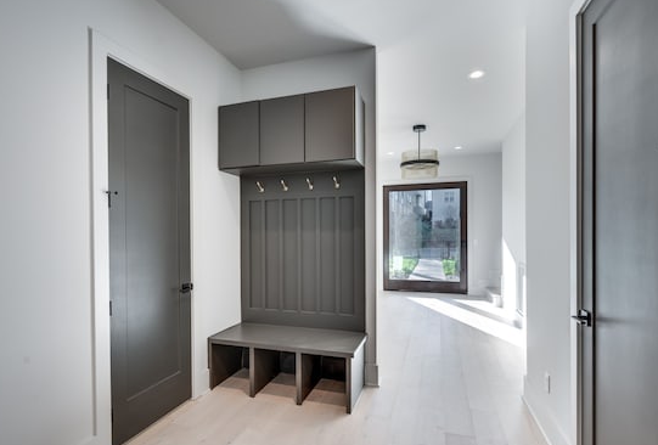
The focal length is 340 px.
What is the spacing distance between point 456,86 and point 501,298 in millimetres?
3837

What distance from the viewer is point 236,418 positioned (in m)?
2.34

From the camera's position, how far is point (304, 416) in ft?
7.89

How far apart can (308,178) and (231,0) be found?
146 cm

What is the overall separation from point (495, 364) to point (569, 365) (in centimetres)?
176

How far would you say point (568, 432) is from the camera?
6.00 ft

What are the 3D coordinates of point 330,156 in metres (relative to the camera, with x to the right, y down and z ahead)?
(0.00, -0.52, 2.68)

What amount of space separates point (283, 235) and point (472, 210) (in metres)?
5.19

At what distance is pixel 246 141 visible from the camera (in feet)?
9.49

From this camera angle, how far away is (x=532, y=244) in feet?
8.20

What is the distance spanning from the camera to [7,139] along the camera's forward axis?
146 centimetres

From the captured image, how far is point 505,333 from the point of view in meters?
4.46

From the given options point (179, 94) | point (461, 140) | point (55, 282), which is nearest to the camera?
point (55, 282)

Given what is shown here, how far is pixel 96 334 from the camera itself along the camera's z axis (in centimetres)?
184

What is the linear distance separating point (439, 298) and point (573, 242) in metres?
5.34

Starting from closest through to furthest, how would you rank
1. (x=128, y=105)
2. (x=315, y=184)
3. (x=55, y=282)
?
(x=55, y=282), (x=128, y=105), (x=315, y=184)

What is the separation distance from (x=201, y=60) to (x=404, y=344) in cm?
358

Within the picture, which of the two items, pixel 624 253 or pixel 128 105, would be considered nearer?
pixel 624 253

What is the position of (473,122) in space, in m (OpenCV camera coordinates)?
(2.12, -1.48, 5.16)

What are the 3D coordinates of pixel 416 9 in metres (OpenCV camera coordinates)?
(0.63, -1.54, 2.53)

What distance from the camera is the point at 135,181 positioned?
2160mm

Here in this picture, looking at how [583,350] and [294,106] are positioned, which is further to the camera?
[294,106]

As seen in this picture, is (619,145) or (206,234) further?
(206,234)
